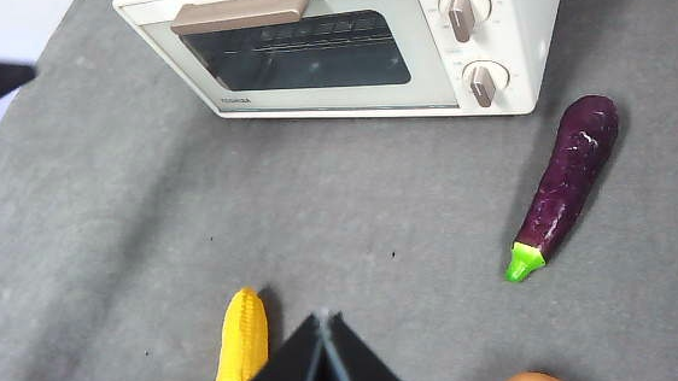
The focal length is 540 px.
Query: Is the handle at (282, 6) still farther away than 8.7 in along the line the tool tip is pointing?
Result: Yep
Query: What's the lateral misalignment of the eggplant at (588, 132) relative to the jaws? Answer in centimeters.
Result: right by 20.3
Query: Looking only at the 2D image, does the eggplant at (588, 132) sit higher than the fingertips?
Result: Yep
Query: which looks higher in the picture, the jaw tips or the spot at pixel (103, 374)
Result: The jaw tips
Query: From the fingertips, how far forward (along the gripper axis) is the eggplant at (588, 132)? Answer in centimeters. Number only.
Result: 30.6
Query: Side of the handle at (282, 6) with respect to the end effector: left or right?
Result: left
